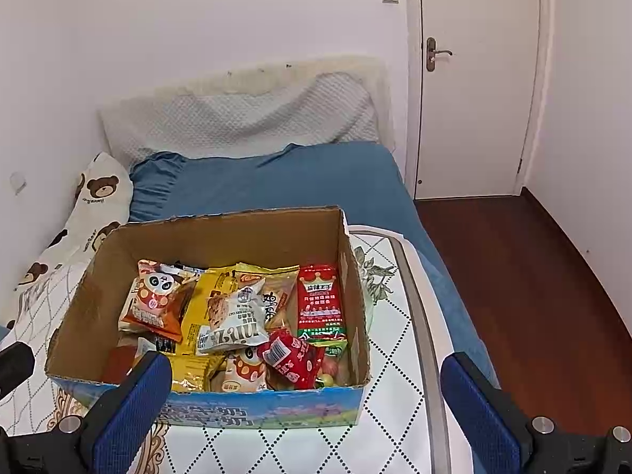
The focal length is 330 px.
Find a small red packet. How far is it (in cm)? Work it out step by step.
Pixel: (287, 353)
Endpoints: (282, 375), (300, 339)
Size in pixels = √((300 - 282)² + (375 - 339)²) = 40 px
Physical size ≈ 3.9 cm
Depth = focal length · physical size / size in pixels = 330 · 3.9 / 40 = 32.2 cm
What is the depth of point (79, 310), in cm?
32.8
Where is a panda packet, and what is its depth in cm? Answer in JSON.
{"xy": [161, 291], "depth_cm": 35.0}
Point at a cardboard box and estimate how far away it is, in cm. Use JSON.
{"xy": [276, 238], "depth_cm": 43.8}
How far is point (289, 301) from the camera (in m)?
0.413
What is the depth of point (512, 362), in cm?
108.9
